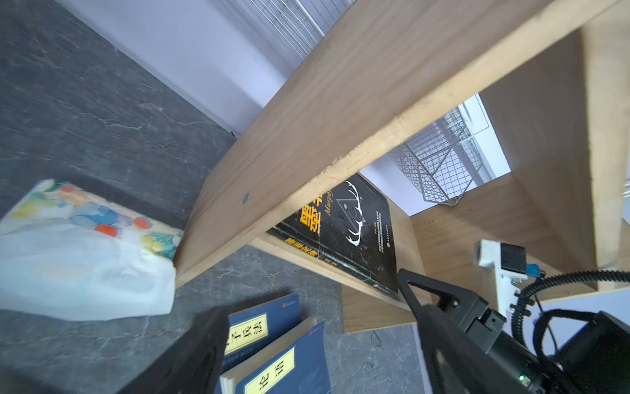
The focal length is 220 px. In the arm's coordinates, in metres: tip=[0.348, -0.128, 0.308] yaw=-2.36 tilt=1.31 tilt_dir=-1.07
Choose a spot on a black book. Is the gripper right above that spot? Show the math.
Black book: pixel (340, 229)
Where the gripper would land: (123, 374)
Error right in the picture ≈ 0.099 m
Error up in the picture ≈ 0.115 m
Picture right, in the arm's axes = (cos(yaw), sin(yaw)) = (cos(-2.36), sin(-2.36)) = (-0.710, -0.704)
Picture up, in the arm's axes = (-sin(yaw), cos(yaw)) = (0.704, -0.710)
Move = error right · picture right + error up · picture up = 0.099 · (-0.710, -0.704) + 0.115 · (0.704, -0.710) = (0.011, -0.151) m
Goal = tip + move = (0.348, -0.128) + (0.011, -0.151) = (0.359, -0.279) m
Distance to move = √(0.011² + (-0.151)²) = 0.151 m
Lined up (within 0.02 m)? 0.151 ≥ 0.02, so no
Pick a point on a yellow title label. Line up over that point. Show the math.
Yellow title label: pixel (276, 371)
Where the gripper would land: (123, 374)
Error right in the picture ≈ 0.178 m
Error up in the picture ≈ 0.009 m
Picture right, in the arm's axes = (cos(yaw), sin(yaw)) = (cos(-2.36), sin(-2.36)) = (-0.710, -0.704)
Picture up, in the arm's axes = (-sin(yaw), cos(yaw)) = (0.704, -0.710)
Move = error right · picture right + error up · picture up = 0.178 · (-0.710, -0.704) + 0.009 · (0.704, -0.710) = (-0.120, -0.132) m
Goal = tip + move = (0.348, -0.128) + (-0.120, -0.132) = (0.228, -0.260) m
Distance to move = √((-0.120)² + (-0.132)²) = 0.178 m
Lined up already (within 0.02 m)? 0.178 ≥ 0.02, so no
